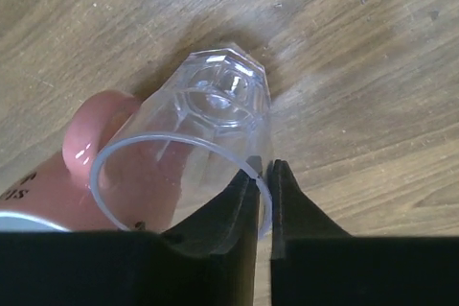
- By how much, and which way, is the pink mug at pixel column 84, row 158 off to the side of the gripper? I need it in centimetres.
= 6.4 left
